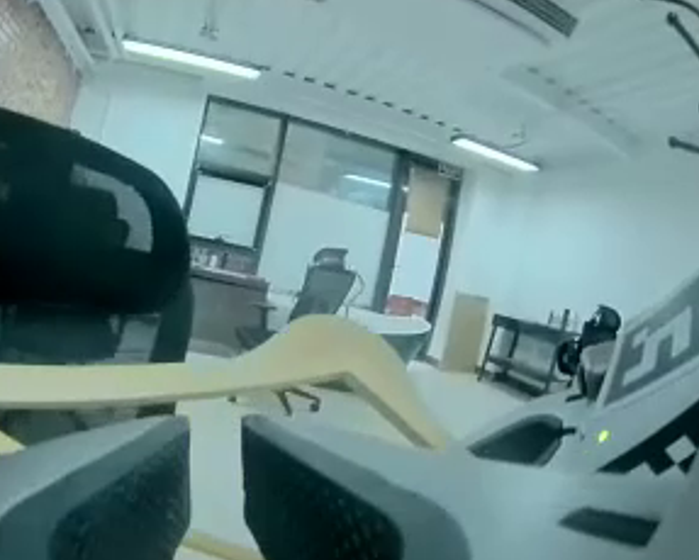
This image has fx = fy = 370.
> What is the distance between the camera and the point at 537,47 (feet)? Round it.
I'd say 10 ft.
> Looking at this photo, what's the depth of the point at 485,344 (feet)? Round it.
About 27 ft from the camera.
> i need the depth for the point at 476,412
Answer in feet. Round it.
Roughly 18 ft from the viewpoint.
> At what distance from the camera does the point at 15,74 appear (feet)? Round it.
The depth is 7 ft.
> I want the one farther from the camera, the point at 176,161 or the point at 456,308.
The point at 456,308, it's more distant.
